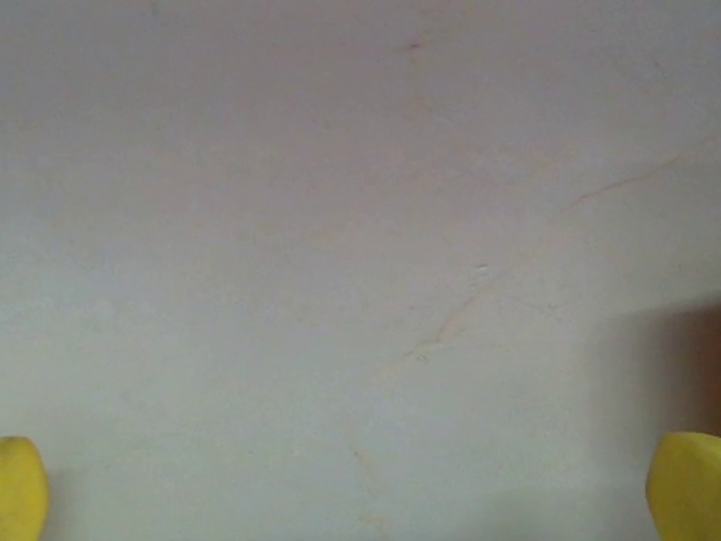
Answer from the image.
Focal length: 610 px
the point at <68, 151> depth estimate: 107 mm
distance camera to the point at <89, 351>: 106 mm
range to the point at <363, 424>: 113 mm
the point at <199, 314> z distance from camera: 109 mm
